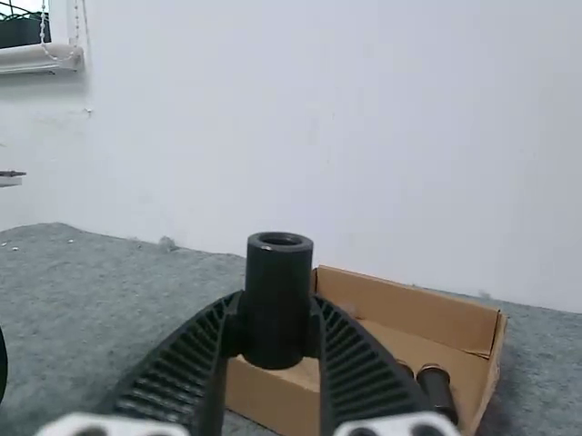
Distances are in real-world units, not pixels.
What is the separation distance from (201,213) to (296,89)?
209mm

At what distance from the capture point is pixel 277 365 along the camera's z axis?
0.381ft

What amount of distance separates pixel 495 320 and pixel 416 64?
250 mm

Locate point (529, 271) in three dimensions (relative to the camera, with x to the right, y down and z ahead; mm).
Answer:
(223, 51, 400)

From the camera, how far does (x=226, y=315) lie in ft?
0.36

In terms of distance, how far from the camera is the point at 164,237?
583 millimetres

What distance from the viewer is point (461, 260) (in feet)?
1.39

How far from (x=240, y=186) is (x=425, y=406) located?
0.46 metres

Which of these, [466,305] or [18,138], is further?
[18,138]

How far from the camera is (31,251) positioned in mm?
556

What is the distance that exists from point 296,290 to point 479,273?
361 millimetres

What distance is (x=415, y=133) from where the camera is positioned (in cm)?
41.7

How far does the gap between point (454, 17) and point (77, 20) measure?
49.0 centimetres

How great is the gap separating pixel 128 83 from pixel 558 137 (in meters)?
0.51

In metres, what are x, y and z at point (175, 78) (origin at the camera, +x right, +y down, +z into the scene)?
(-0.157, -0.178, 0.521)

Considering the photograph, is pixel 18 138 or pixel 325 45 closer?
pixel 325 45

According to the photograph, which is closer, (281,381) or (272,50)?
(281,381)

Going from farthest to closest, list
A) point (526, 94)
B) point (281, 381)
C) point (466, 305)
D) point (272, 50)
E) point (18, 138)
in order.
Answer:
point (18, 138)
point (272, 50)
point (526, 94)
point (466, 305)
point (281, 381)

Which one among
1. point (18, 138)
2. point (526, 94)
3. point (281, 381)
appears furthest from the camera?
point (18, 138)

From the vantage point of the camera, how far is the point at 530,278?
15.79 inches

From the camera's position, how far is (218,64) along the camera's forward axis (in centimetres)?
49.2

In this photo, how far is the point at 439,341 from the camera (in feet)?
1.07

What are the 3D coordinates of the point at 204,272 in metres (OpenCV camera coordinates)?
(-0.111, 0.063, 0.477)
